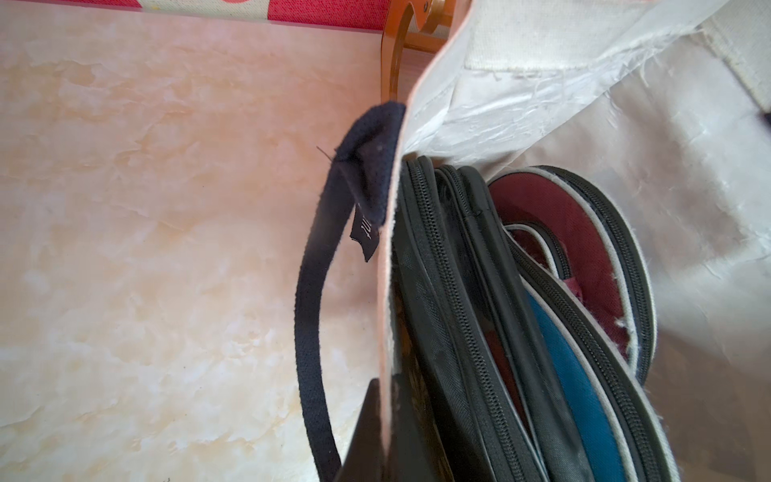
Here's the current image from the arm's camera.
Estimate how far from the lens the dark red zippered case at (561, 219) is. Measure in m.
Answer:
0.153 m.
